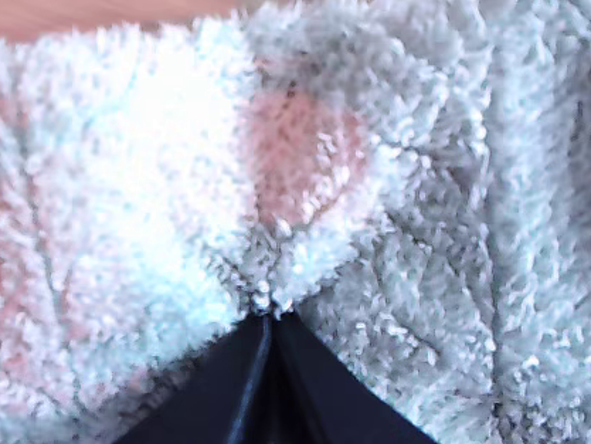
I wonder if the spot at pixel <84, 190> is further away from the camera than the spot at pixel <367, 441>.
yep
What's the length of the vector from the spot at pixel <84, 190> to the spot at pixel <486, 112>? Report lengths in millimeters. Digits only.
67
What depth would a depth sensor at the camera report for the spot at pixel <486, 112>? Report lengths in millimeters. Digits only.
106
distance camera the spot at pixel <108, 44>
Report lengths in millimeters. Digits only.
106
